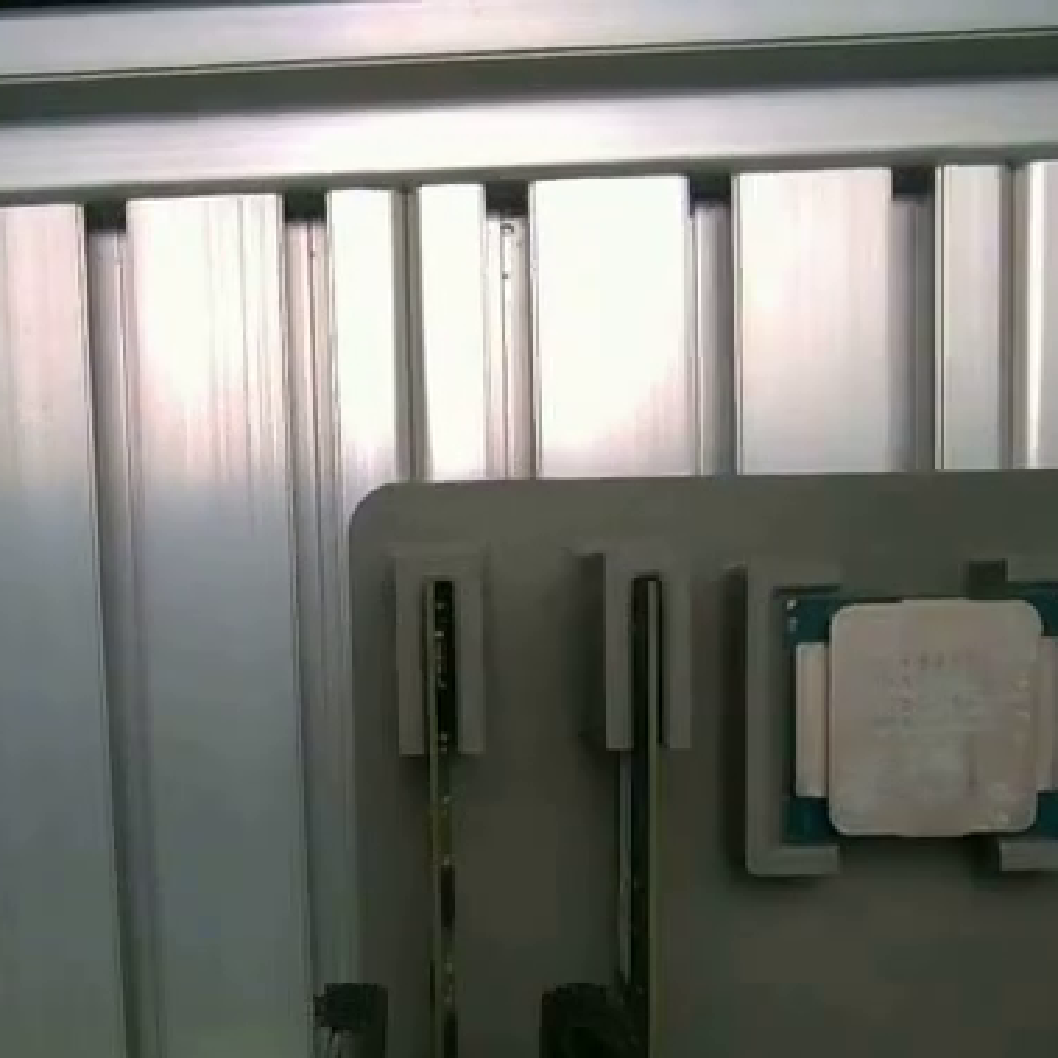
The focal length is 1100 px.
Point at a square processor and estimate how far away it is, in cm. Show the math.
Position in the image: (939, 699)
Endpoints: (942, 601), (942, 836)
Size in pixels = 836 − 601 = 235 px
Real size ≈ 4.3 cm
Distance from the camera = focal length × real size / size in pixels = 1100 × 4.3 / 235 = 20.1 cm
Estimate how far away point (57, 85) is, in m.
0.216
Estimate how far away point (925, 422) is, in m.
0.217
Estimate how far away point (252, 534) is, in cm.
22.4
